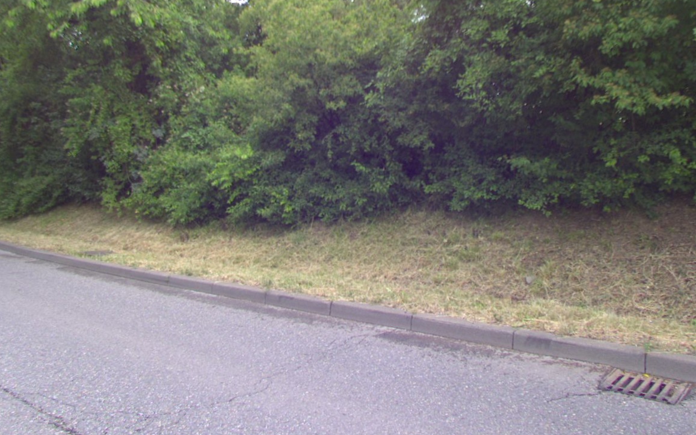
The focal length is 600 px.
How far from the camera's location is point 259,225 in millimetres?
10533

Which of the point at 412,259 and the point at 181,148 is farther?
the point at 181,148

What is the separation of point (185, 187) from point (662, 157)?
28.4 feet

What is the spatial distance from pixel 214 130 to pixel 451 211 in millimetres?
4879

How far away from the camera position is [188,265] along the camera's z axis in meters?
8.93

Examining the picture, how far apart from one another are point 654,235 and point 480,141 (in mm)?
2425

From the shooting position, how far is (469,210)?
8.39m

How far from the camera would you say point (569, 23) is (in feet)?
22.5

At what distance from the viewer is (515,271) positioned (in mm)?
7098

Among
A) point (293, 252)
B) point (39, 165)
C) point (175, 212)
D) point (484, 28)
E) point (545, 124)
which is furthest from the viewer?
point (39, 165)

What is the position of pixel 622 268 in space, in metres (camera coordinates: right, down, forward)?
(2.90, 0.51, 6.58)

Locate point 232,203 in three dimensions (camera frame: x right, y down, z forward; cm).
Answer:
(-215, -26, 1106)

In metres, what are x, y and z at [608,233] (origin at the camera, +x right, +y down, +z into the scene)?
(2.99, 0.17, 7.12)

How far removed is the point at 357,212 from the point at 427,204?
1064mm

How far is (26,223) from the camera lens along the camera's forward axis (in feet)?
57.3

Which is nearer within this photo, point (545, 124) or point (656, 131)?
point (656, 131)

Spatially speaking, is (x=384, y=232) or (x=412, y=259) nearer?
(x=412, y=259)

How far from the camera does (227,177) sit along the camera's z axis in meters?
10.6

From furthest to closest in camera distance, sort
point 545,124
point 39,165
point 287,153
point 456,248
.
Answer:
point 39,165, point 287,153, point 545,124, point 456,248

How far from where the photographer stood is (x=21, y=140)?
17666 millimetres

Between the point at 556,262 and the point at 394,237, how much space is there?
2386 millimetres

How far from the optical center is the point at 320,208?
32.4 ft

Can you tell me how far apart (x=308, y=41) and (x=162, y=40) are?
208 inches
